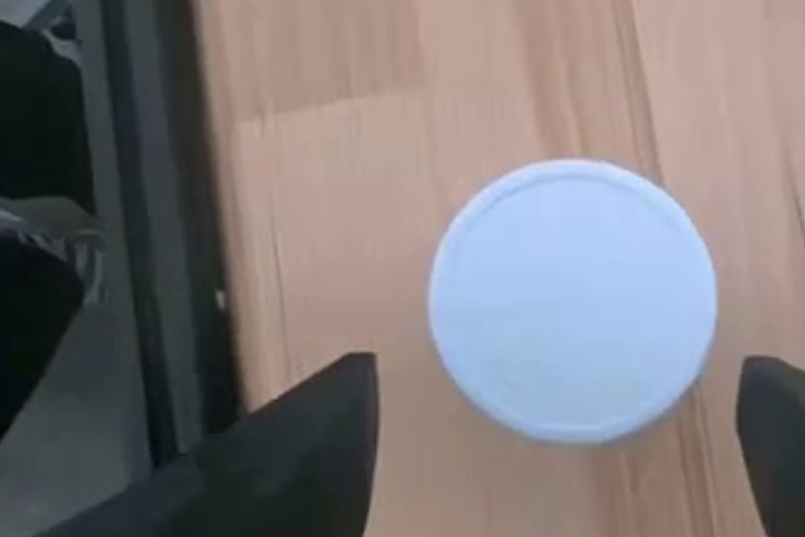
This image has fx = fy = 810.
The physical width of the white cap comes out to 3.5 centimeters.
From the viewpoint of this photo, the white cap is 9.9 centimeters away.
